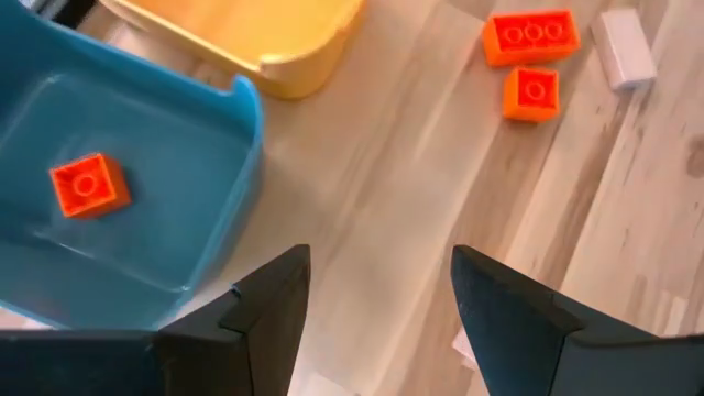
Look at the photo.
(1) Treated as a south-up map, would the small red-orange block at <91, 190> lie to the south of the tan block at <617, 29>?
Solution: no
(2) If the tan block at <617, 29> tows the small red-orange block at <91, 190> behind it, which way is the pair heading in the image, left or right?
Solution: right
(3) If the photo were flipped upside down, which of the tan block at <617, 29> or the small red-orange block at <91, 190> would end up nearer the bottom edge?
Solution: the tan block
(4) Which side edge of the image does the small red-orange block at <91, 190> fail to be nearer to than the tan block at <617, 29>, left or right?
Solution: right
